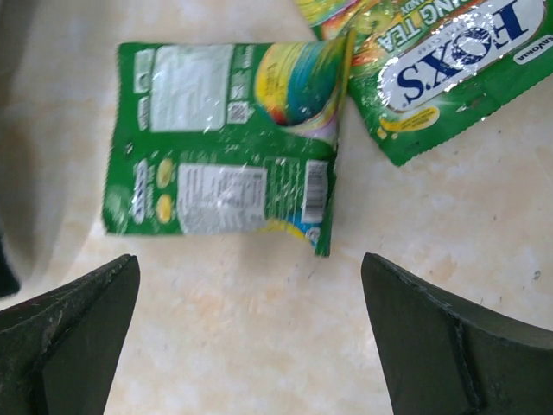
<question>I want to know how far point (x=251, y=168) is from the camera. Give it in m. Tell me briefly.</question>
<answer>The z-distance from the camera to point (x=251, y=168) is 0.222 metres.</answer>
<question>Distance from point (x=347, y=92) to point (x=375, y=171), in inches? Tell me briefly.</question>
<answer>Measured in 3D, the distance from point (x=375, y=171) to point (x=347, y=92) is 2.2 inches.</answer>
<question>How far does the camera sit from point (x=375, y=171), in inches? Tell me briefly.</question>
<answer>Point (x=375, y=171) appears at a camera distance of 9.8 inches.</answer>
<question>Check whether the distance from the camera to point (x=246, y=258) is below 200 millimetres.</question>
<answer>No</answer>
